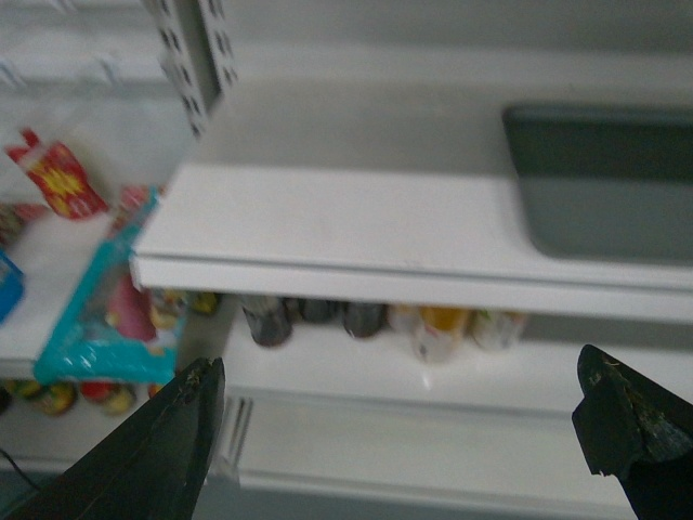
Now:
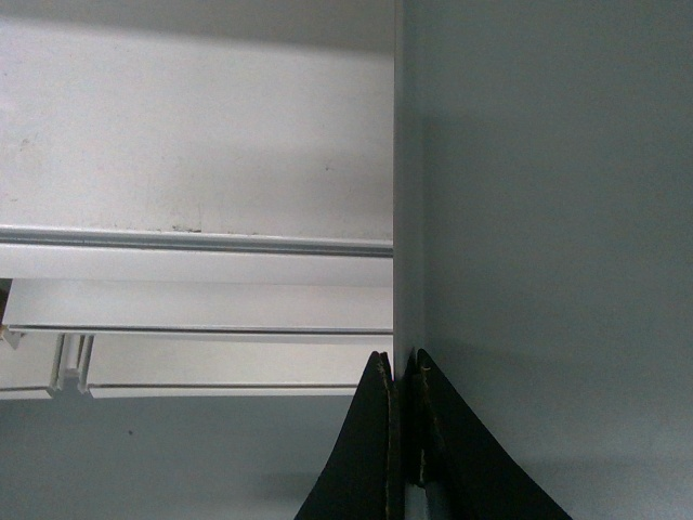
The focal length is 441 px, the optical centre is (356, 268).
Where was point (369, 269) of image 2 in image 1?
[518, 290]
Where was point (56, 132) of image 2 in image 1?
[329, 215]
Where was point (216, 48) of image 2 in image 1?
[411, 174]
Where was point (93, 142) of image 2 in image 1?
[349, 220]
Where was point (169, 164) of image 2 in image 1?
[392, 230]
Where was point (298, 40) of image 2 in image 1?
[458, 170]
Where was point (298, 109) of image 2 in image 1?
[463, 204]
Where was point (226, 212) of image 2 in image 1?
[428, 255]
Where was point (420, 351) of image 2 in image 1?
on the gripper
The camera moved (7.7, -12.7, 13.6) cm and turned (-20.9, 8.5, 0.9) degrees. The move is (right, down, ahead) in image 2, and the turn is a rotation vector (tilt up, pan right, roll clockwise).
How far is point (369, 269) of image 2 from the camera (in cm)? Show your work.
Match in image 1: (518, 290)
Lens distortion: small
Without the rotation = (518, 290) rotated by (20.9, -8.5, -0.9) degrees = (452, 125)
Disparity in y = 125 − 269 = -144 px
Pixels from centre = 125 − 268 = -143 px
Depth = (focal length × move down − pixels from centre × move ahead) ÷ disparity = (441 × (-12.7) − (-143) × 13.6) ÷ (-144) = (-5600.7 − (-1944.8)) ÷ (-144) = -3655.9 ÷ (-144) = 25.4 cm
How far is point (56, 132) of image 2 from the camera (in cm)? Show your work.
Match in image 1: (329, 215)
Lens distortion: small
Without the rotation = (329, 215) rotated by (20.9, -8.5, -0.9) degrees = (252, 33)
Disparity in x = 252 − 56 = 196 px
Pixels from centre = 252 − 356 = -104 px
Depth = (focal length × move right − pixels from centre × move ahead) ÷ disparity = (441 × 7.7 − (-104) × 13.6) ÷ 196 = (3395.7 − (-1414.4)) ÷ 196 = 4810.1 ÷ 196 = 24.5 cm
